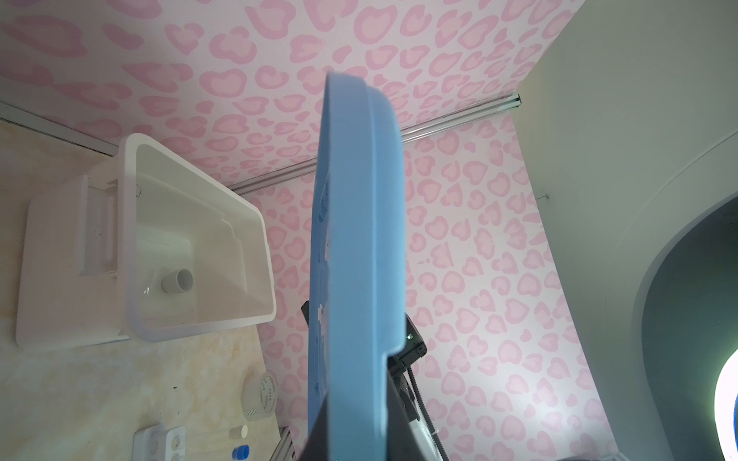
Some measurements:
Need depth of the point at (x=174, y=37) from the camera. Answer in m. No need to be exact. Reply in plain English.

From where the picture was taken, the point at (x=174, y=37) is about 0.34 meters away.

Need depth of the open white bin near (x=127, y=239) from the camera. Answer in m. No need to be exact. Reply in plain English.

From where the picture was taken, the open white bin near (x=127, y=239) is about 0.27 meters away.

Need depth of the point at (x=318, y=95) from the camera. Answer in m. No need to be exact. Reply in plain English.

From where the picture was taken, the point at (x=318, y=95) is about 0.54 meters away.

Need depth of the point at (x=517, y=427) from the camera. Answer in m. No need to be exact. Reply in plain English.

From where the picture was taken, the point at (x=517, y=427) is about 0.77 meters away.

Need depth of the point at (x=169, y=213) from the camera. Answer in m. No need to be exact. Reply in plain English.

From where the picture was taken, the point at (x=169, y=213) is about 0.47 meters away.

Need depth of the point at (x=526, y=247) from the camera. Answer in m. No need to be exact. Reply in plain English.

From where the picture was taken, the point at (x=526, y=247) is about 0.80 meters away.

